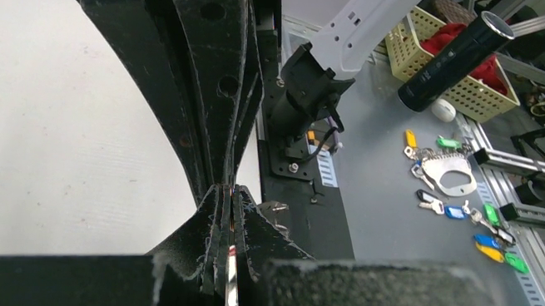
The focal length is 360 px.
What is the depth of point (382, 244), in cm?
52.5
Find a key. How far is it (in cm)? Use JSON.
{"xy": [435, 204], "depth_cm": 61.8}
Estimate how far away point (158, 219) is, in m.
0.415
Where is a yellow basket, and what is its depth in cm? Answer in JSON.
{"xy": [477, 101], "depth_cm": 80.4}
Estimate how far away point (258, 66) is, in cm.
17.9
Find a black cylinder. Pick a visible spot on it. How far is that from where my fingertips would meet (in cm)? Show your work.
Where the fingertips would meet: pixel (232, 194), depth ≈ 14.9 cm
Black cylinder: pixel (487, 34), depth ≈ 62.1 cm
Ahead = object depth − fingertip depth = 62.1 − 14.9 = 47.2 cm
Right of the fingertips ≈ 43.9 cm
Down from the fingertips ≈ -21.8 cm
Distance = √(ahead² + right² + down²) = √(47.2² + 43.9² + (-21.8)²) = 68.0 cm
